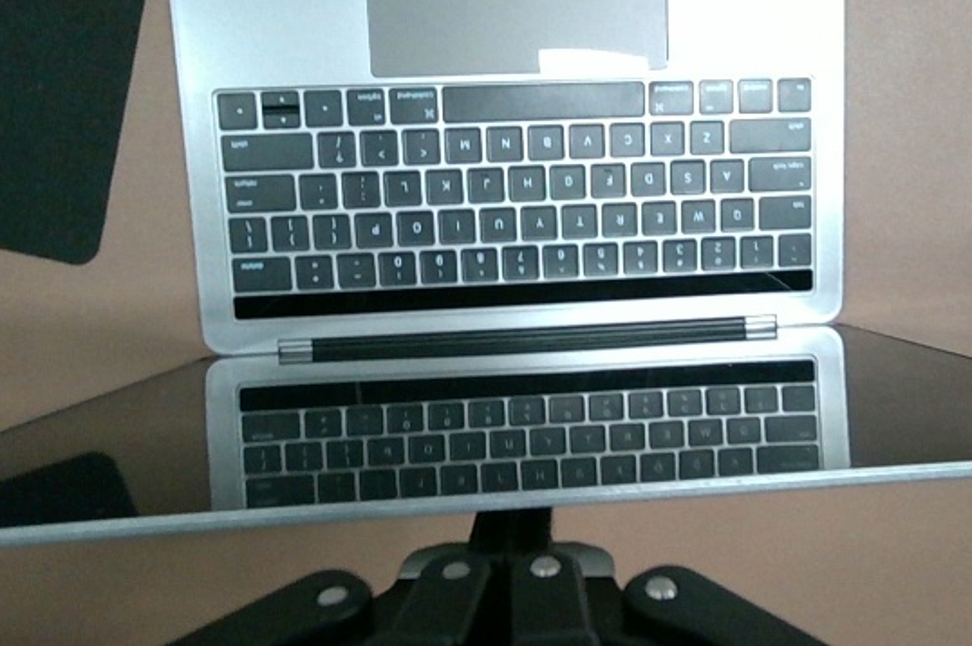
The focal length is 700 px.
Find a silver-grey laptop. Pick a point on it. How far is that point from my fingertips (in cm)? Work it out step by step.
Where the fingertips would meet: pixel (519, 515), depth ≈ 16.4 cm
Silver-grey laptop: pixel (515, 121), depth ≈ 31.9 cm
Forward = object depth - fingertip depth = 31.9 - 16.4 = 15.5 cm
Right of the fingertips ≈ -1.2 cm
Down from the fingertips ≈ -12.1 cm
Distance = √(forward² + right² + down²) = √(15.5² + (-1.2)² + (-12.1)²) = 19.7 cm
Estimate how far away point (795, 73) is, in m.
0.327
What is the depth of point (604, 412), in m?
0.226
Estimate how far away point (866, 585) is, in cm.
36.1
